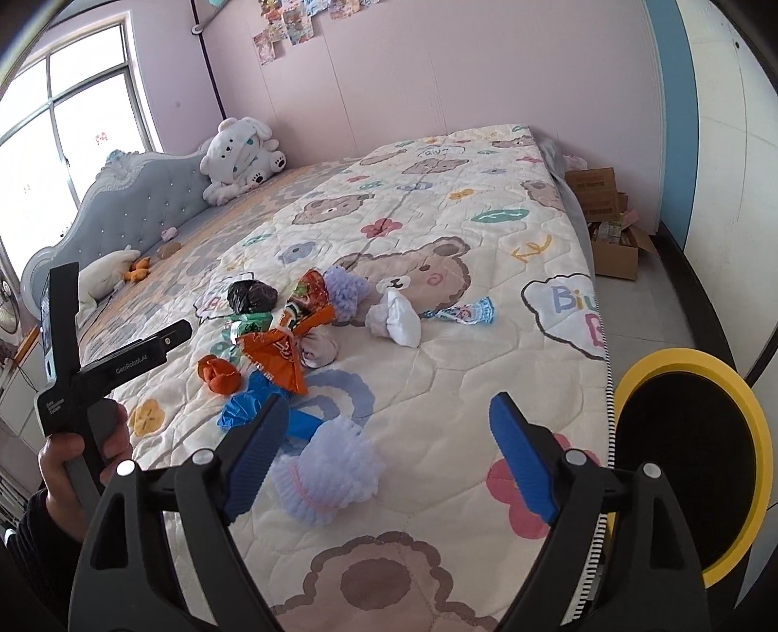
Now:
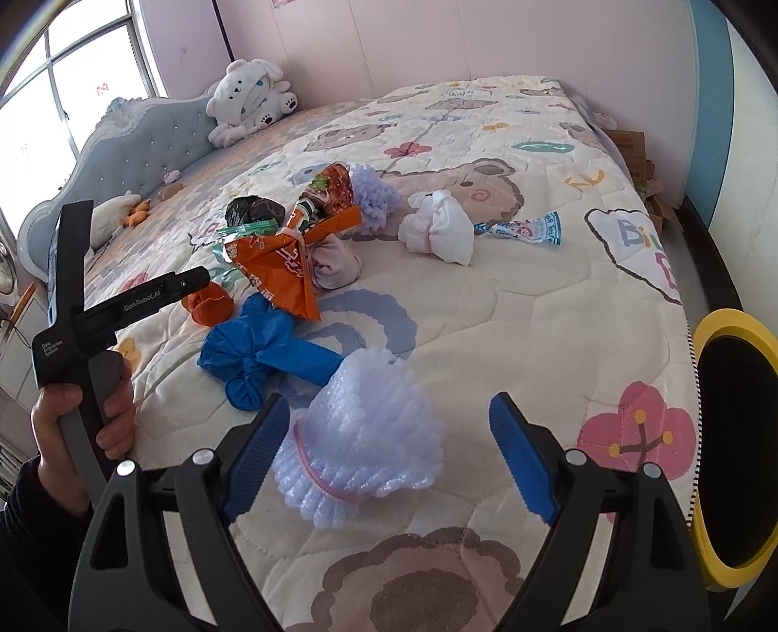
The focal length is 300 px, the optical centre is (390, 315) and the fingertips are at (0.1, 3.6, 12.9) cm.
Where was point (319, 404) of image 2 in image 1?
[306, 452]
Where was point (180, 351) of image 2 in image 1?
[201, 413]
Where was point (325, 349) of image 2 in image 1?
[311, 416]
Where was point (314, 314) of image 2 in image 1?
[303, 390]
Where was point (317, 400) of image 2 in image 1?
[305, 450]
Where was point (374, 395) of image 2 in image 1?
[336, 446]
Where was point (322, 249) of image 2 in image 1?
[307, 339]
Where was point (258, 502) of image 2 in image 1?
[258, 504]
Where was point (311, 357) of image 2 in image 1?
[301, 422]
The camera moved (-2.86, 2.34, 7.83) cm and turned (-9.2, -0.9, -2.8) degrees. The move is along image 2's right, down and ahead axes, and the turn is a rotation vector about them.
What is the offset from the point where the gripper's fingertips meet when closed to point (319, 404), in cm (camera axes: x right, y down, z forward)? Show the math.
Match in image 1: (306, 452)
Lens distortion: too large to triangulate
Depth ≈ 11.0 cm
Right of the camera ≈ -2.7 cm
Down from the camera ≈ 3.5 cm
Offset = (right, down, depth) - fingertips = (-2.7, 3.5, 11.0) - (0.1, 3.6, 12.9) = (-2.8, -0.1, -1.9) cm
Would closing now pinch that exact spot? maybe
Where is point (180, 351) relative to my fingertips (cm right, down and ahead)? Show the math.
Match in image 1: (201, 413)
Lens distortion: too large to triangulate
Depth ≈ 21.7 cm
Right of the camera ≈ -18.7 cm
Down from the camera ≈ 3.2 cm
Offset = (right, down, depth) - fingertips = (-18.7, 3.2, 21.7) - (0.1, 3.6, 12.9) = (-18.8, -0.4, 8.8) cm
Would closing now pinch that exact spot? no
